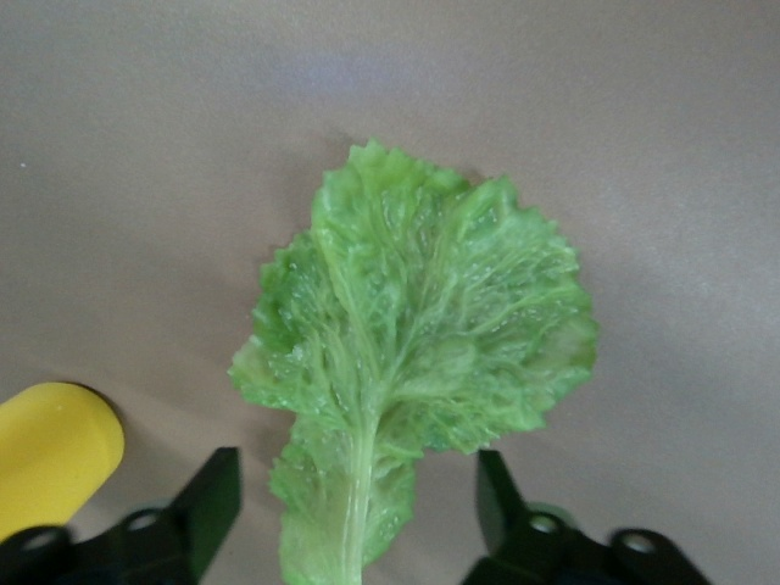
[request] If a caption for this image read 'the yellow bottle @ x=61, y=433 is on the right, the lettuce is on the left', would the caption contain an error?
[reply] yes
[request] If a printer prints this photo starting from its bottom edge, which of the yellow bottle @ x=61, y=433 or the lettuce gets printed first?
[reply] the yellow bottle
[request] A caption banner slides in from one edge of the photo. From which edge, bottom or top, must it come to cover the yellow bottle @ x=61, y=433 before the lettuce?
[reply] bottom
[request] Splitting the picture with one vertical line so the lettuce and the yellow bottle @ x=61, y=433 land on different sides, which side gets the lettuce: right or left?
[reply] right
